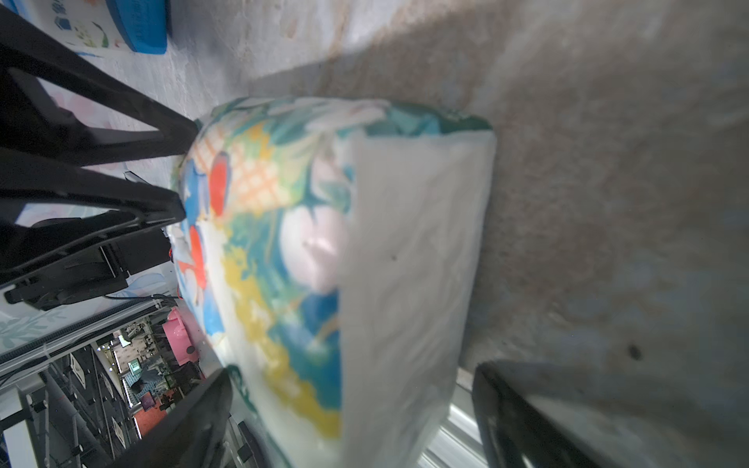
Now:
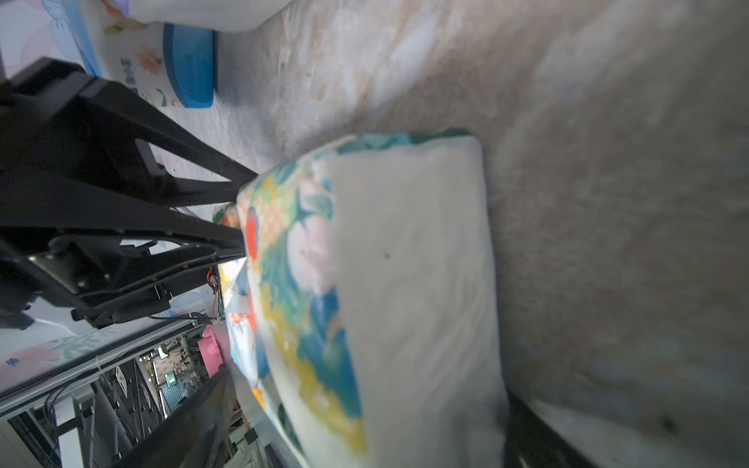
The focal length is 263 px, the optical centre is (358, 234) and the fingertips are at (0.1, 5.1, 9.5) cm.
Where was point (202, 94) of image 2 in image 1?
[153, 37]
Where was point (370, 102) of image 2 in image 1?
[347, 37]
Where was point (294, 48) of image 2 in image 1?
out of view
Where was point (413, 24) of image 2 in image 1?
out of view
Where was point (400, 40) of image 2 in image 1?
out of view
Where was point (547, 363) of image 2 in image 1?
[523, 306]
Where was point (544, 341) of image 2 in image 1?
[521, 284]
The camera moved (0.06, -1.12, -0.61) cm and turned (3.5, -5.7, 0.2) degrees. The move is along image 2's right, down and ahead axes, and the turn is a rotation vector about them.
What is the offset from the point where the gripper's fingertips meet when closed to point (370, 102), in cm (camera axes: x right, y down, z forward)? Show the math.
Match in image 1: (347, 37)
Lens distortion: small
Without the rotation = (347, 37) rotated by (-3.5, 5.7, -0.2) degrees = (372, 61)
Disparity in y = 61 - 102 = -41 px
Pixels from centre = 61 - 234 = -173 px
Depth = (focal length × move down - pixels from centre × move ahead) / disparity = (263 × (-1.12) - (-173) × (-0.61)) / (-41) = (-294.56 - 105.53) / (-41) = -400.09 / (-41) = 9.8 cm
Right of the camera ≈ 0.5 cm
Down from the camera ≈ -4.6 cm
From the fingertips = (right, down, depth) - fingertips = (0.5, -4.6, 9.8) - (0.1, 5.1, 9.5) = (0.4, -9.7, 0.3) cm
Between the fingers? no
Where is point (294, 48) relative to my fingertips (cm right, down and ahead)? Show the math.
Match in image 1: out of view, so can't triangulate
Estimated depth ≈ 12.4 cm
Right of the camera ≈ -3.0 cm
Down from the camera ≈ -8.2 cm
From the fingertips = (right, down, depth) - fingertips = (-3.0, -8.2, 12.4) - (0.1, 5.1, 9.5) = (-3.1, -13.3, 2.9) cm
Between the fingers? no
